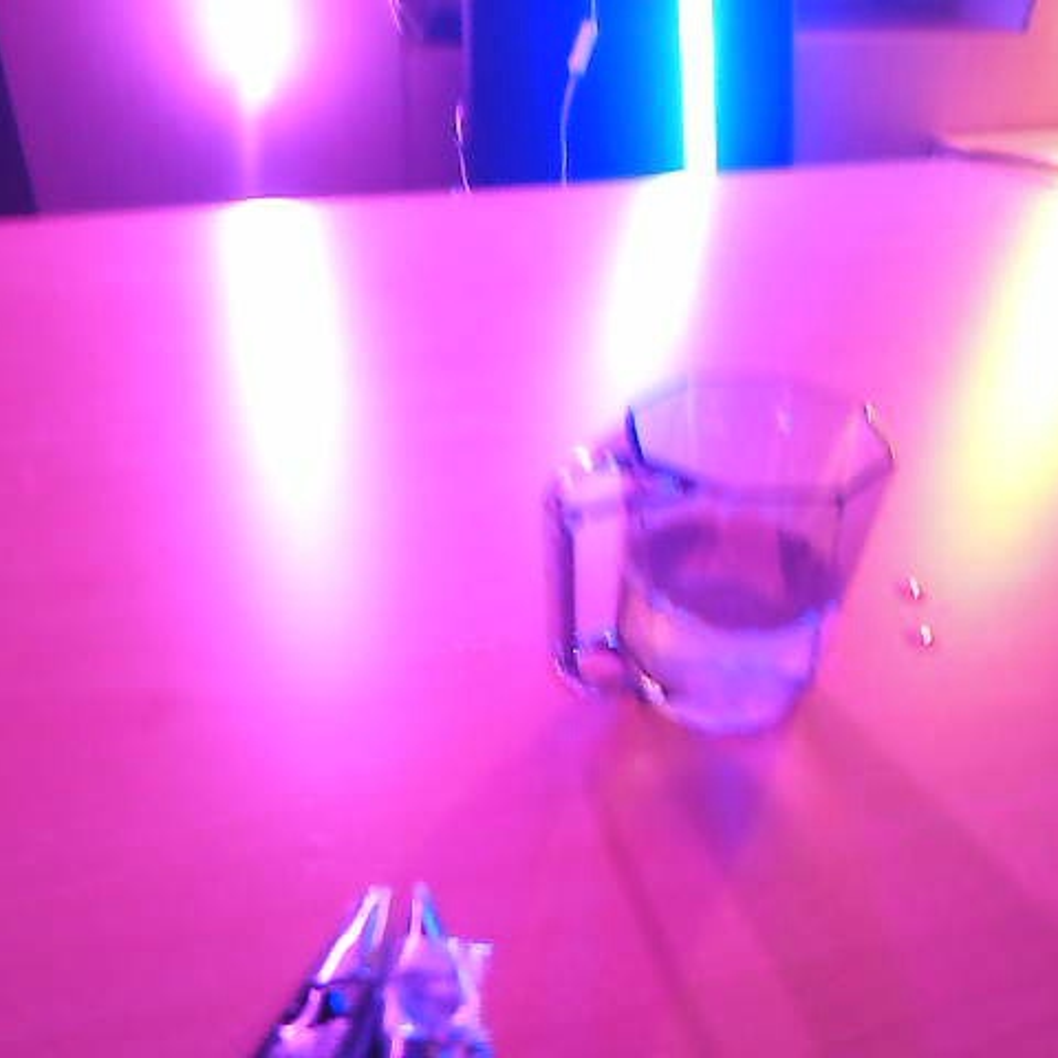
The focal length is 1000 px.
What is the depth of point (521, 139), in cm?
131.9
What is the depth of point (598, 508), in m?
0.29
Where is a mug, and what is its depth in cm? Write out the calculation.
Pixel: (772, 463)
Endpoints: (644, 700), (755, 379)
Apparent span = sqrt((755 - 644)^2 + (700 - 379)^2) = 340 px
Real span ≈ 11.4 cm
Depth = focal length * real span / apparent span = 1000 * 11.4 / 340 = 33.5 cm
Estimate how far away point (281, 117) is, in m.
1.41
